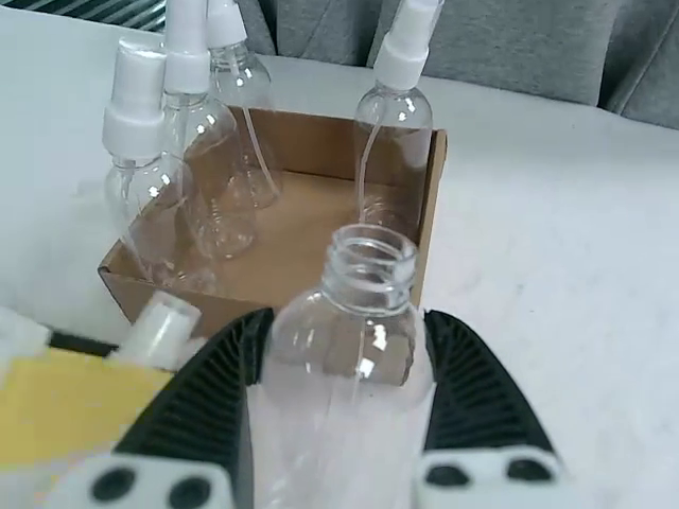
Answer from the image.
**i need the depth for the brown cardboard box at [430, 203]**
The depth is 0.252 meters.

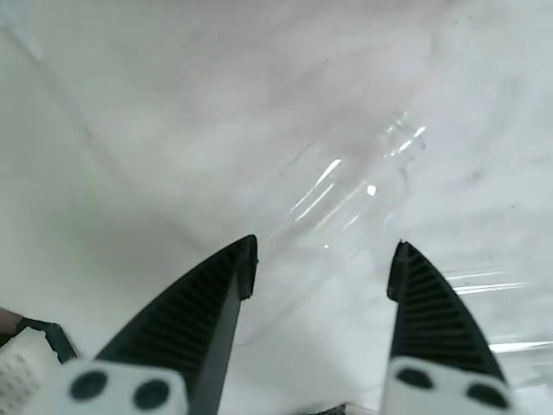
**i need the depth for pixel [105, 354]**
The depth is 0.080 meters.

